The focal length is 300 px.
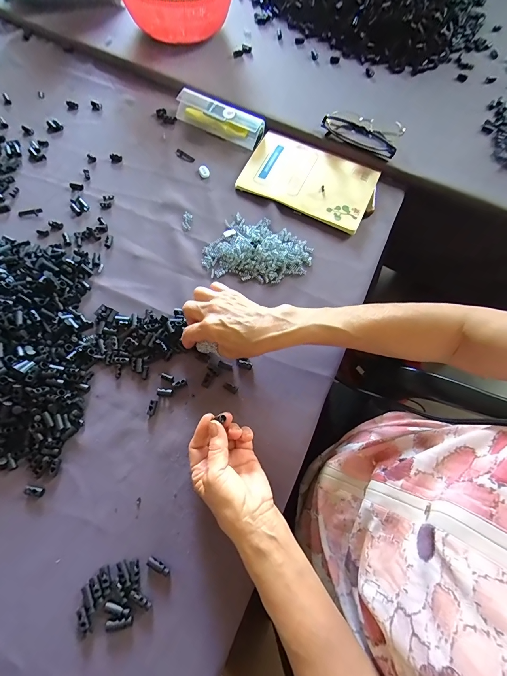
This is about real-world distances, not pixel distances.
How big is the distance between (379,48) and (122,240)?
2.078 feet

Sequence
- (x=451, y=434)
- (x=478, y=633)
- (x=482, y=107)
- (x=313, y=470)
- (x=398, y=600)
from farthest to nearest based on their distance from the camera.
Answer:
(x=482, y=107) > (x=313, y=470) > (x=451, y=434) > (x=398, y=600) > (x=478, y=633)

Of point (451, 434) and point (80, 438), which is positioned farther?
point (80, 438)

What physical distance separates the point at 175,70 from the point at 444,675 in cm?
87.0

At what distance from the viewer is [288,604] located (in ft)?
0.860

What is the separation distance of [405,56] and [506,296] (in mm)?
519

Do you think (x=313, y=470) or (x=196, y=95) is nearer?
(x=313, y=470)

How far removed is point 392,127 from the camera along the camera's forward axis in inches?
20.60

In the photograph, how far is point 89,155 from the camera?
51.0cm

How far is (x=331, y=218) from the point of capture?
477mm

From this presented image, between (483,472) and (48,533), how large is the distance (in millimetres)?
420

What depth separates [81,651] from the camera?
11.43 inches

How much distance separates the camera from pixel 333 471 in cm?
36.8

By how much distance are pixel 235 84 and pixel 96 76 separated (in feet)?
0.872

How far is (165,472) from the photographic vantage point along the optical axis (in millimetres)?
349

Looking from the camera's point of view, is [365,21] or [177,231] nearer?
[177,231]

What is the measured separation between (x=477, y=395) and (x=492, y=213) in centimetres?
30.2

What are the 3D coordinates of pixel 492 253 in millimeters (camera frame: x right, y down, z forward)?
(441, -155, 558)

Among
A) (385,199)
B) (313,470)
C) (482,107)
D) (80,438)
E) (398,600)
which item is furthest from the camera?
(482,107)

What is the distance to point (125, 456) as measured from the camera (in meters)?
0.354

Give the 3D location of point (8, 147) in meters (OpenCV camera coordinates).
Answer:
(-0.407, -0.316, 0.503)

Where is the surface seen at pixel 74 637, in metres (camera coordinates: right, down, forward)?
(-0.173, 0.290, 0.293)

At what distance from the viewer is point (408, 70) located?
0.608 metres
